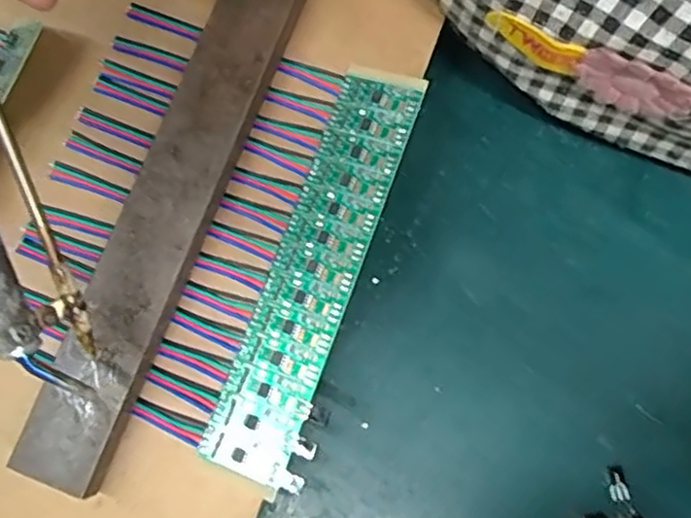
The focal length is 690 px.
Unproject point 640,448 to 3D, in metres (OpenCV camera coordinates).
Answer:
(0.117, 0.075, 0.285)

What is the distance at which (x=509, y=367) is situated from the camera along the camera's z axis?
0.290 m

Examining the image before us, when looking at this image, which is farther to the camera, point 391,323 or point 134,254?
point 391,323

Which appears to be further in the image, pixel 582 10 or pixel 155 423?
pixel 155 423

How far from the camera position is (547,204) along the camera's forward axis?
30.6 centimetres

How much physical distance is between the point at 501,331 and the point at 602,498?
2.90 inches

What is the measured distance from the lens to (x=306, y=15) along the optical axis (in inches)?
11.05

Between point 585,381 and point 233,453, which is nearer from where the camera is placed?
point 233,453

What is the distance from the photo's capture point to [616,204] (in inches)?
12.03

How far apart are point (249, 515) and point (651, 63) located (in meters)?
0.200

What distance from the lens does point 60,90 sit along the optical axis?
0.911ft

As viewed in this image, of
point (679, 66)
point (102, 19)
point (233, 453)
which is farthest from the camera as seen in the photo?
point (102, 19)

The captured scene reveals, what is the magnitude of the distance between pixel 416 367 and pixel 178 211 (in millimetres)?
118

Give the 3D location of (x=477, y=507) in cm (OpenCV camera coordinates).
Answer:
(5.2, 9.8, 28.1)

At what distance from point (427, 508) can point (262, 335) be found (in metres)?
0.098

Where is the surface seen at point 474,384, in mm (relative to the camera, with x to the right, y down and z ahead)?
(53, 51, 289)

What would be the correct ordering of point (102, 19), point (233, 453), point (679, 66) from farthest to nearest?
point (102, 19) → point (233, 453) → point (679, 66)

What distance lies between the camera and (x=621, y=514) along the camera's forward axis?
0.278m

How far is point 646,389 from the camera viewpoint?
291mm

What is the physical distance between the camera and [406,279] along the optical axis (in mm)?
299

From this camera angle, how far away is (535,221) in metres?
0.303

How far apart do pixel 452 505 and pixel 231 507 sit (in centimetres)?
9.0
